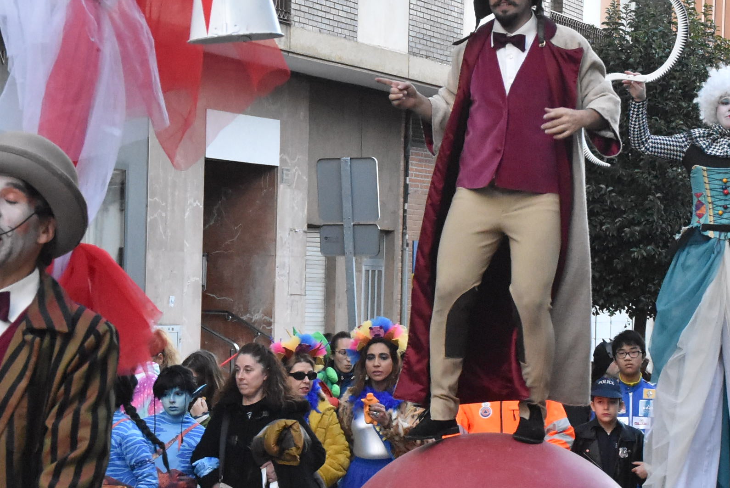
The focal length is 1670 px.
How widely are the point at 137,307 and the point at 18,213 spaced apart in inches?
63.8

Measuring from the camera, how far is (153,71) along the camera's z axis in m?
6.04

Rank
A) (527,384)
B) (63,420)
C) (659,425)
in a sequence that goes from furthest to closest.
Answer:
(659,425)
(527,384)
(63,420)

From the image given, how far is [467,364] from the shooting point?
18.8 feet

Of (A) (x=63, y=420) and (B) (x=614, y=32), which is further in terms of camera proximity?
(B) (x=614, y=32)

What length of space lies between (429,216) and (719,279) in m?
2.93

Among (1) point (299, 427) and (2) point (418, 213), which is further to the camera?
(2) point (418, 213)

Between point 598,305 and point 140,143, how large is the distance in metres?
7.69

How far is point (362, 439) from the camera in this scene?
9.23 meters

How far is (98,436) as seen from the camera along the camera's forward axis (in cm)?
395

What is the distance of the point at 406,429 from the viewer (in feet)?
18.4

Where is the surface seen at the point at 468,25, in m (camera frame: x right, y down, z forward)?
(1.41, -2.97, 22.64)

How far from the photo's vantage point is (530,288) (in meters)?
5.40

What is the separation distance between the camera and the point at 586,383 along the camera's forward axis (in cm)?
557

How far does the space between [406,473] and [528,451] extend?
37cm

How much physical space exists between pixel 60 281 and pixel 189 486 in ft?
10.2

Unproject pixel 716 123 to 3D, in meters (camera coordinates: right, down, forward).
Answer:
(1.76, -0.61, 8.36)

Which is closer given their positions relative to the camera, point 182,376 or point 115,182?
point 182,376

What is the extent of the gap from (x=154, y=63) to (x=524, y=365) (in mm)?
1762

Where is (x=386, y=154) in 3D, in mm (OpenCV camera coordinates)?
(285, -1164, 21829)

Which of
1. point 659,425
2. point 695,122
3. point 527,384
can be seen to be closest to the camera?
point 527,384

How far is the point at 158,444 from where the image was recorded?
839 centimetres

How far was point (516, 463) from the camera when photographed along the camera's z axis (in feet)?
16.0
